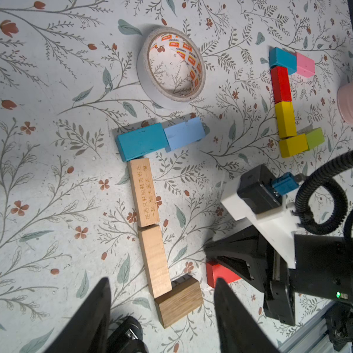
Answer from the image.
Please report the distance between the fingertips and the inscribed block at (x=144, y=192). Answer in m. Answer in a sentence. The distance from the fingertips to the inscribed block at (x=144, y=192) is 0.143 m.
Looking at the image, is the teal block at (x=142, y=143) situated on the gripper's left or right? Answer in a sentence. To grasp the teal block at (x=142, y=143), the jaws have to slide left.
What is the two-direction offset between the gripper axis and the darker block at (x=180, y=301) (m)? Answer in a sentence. Before approaching the darker block at (x=180, y=301), the arm must first move 0.023 m to the right and 0.147 m down.
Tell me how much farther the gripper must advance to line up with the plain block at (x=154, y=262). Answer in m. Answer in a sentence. Ignoring sideways offset, the plain block at (x=154, y=262) is ahead of the fingertips along the gripper's axis by 0.102 m.
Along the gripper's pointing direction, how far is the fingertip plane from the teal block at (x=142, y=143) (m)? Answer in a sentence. The teal block at (x=142, y=143) lies ahead of the gripper tips, along the gripper axis, by 0.163 m.
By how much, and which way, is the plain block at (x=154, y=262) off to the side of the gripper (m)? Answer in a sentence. The left/right gap between the gripper fingers and the plain block at (x=154, y=262) measures 0.008 m to the left.
